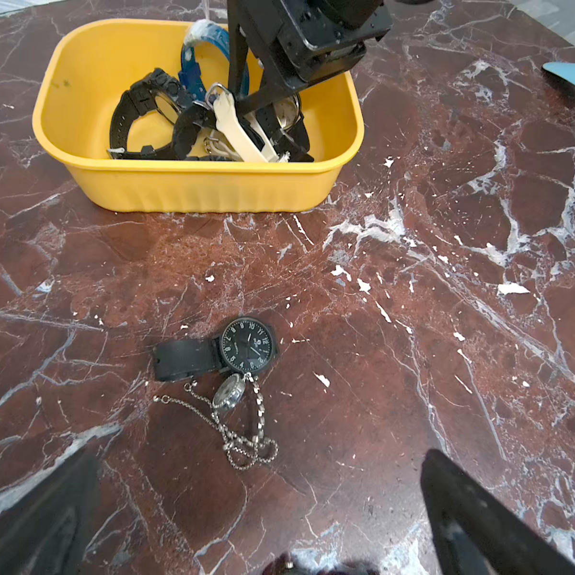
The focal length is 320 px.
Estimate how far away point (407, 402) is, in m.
0.23
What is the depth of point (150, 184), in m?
0.24
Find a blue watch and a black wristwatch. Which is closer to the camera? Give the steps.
Blue watch: pixel (205, 30), depth ~ 26.9 cm
Black wristwatch: pixel (243, 350), depth ~ 22.7 cm
Compare the depths: 22.7 < 26.9
Closer: black wristwatch
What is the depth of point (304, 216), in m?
0.29
